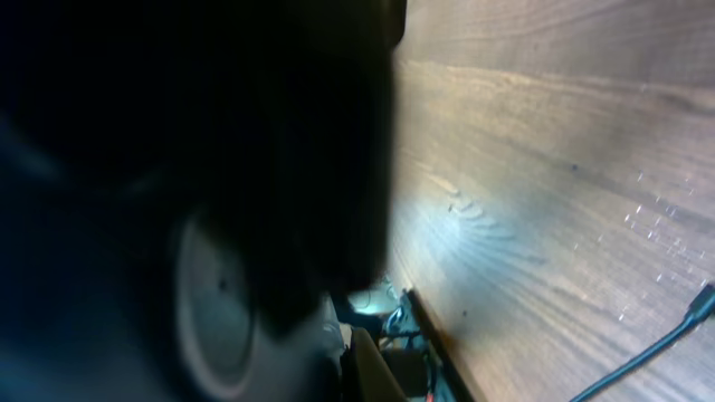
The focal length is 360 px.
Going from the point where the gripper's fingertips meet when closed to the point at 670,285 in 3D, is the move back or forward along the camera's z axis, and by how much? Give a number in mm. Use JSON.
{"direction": "forward", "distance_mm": 147}

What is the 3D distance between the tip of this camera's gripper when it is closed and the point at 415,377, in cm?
41.7

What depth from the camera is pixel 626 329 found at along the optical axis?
0.880ft

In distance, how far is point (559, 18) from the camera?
382 mm

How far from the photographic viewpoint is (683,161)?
24.4cm

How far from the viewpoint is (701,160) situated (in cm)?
23.3

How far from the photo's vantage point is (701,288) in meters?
0.225

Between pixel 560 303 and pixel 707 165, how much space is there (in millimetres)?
162

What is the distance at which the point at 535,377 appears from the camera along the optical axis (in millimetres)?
353

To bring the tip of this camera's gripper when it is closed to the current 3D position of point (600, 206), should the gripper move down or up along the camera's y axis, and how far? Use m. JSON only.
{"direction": "up", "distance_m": 0.029}

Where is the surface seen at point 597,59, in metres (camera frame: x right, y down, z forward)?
(0.220, -0.127, 0.325)

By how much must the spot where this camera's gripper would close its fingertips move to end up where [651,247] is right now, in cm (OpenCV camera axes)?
(21.4, 0.0, 16.2)

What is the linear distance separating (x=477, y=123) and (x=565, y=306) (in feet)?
0.953

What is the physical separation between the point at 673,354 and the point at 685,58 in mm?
202

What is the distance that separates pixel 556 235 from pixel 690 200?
12.1 cm

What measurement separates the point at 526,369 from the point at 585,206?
177mm

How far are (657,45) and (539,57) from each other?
14.5 cm

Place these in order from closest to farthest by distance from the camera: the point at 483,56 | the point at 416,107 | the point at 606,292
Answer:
the point at 606,292, the point at 483,56, the point at 416,107

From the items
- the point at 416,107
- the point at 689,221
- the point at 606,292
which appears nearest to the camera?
the point at 689,221

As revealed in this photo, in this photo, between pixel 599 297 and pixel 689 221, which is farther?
pixel 599 297

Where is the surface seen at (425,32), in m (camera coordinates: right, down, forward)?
(0.160, -0.376, 0.815)

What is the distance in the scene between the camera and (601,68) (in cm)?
32.0

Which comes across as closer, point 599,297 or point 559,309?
point 599,297

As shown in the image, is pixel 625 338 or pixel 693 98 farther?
pixel 625 338

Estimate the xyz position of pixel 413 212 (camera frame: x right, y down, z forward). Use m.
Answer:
(0.122, 0.027, 0.744)

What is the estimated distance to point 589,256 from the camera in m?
0.310

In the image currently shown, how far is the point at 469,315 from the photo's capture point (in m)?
0.488
